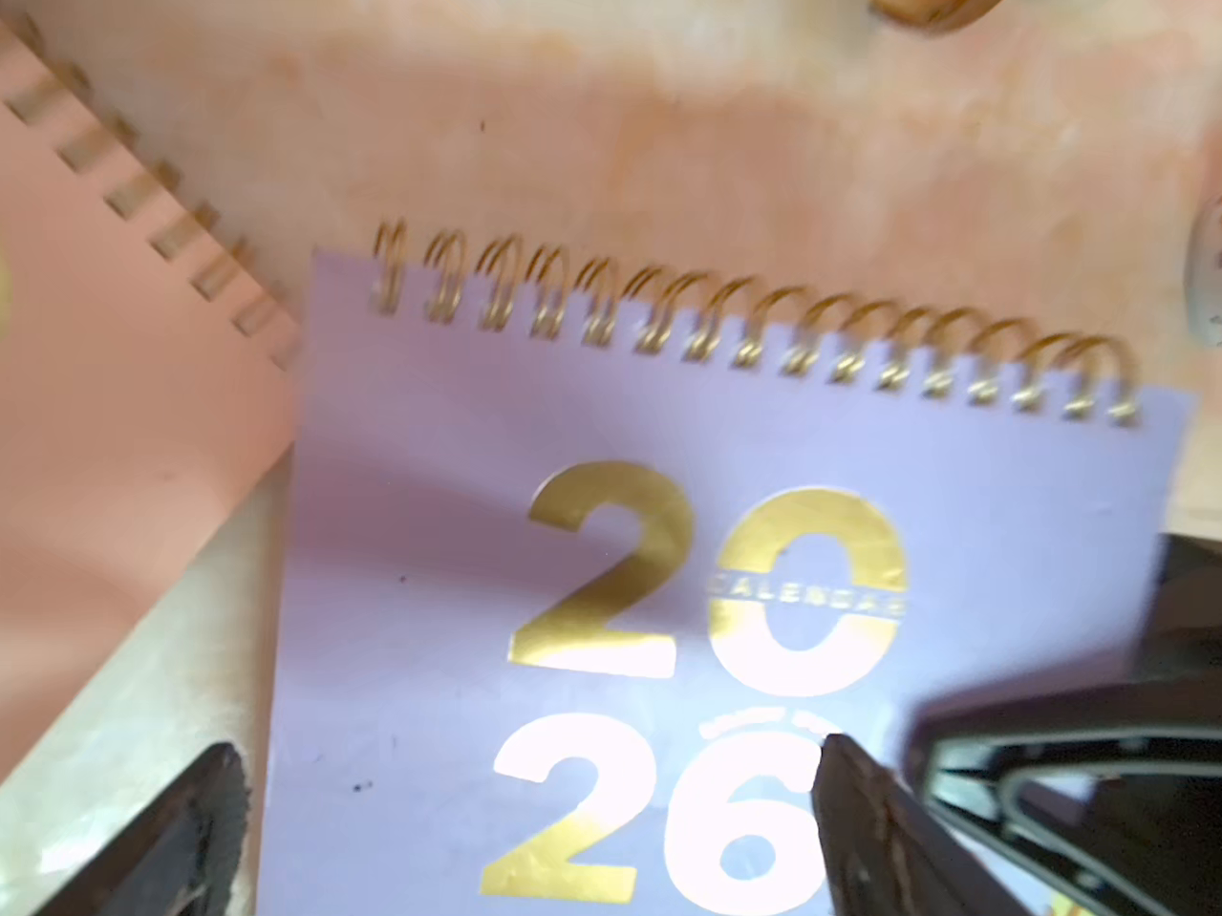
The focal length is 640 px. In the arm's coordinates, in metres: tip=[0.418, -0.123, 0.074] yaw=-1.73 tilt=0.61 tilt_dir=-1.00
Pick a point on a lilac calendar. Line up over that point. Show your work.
Lilac calendar: at (649, 554)
Where the gripper would land: (484, 723)
Gap right in the picture ~ 0.024 m
Gap up in the picture ~ 0.026 m
Picture right, in the arm's axes = (cos(yaw), sin(yaw)) = (cos(-1.73), sin(-1.73)) = (-0.159, -0.987)
Picture up, in the arm's axes = (-sin(yaw), cos(yaw)) = (0.987, -0.159)
Move = gap right * picture right + gap up * picture up = 0.024 * (-0.159, -0.987) + 0.026 * (0.987, -0.159) = (0.022, -0.028) m
New position = tip + move = (0.418, -0.123) + (0.022, -0.028) = (0.440, -0.151) m
Distance to move = sqrt(0.022**2 + (-0.028)**2) = 0.036 m
Lined up to begin with (within 0.02 m)? 0.036 >= 0.02, so no
